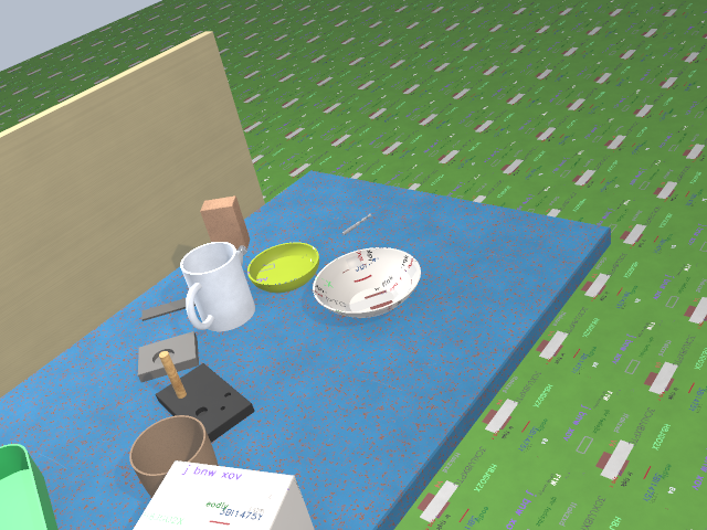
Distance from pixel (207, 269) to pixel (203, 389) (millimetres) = 195 mm
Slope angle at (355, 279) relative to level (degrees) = 39 deg
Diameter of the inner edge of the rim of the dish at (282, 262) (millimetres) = 99 mm
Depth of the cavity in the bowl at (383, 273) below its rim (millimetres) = 38 mm
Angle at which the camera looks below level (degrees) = 33 deg
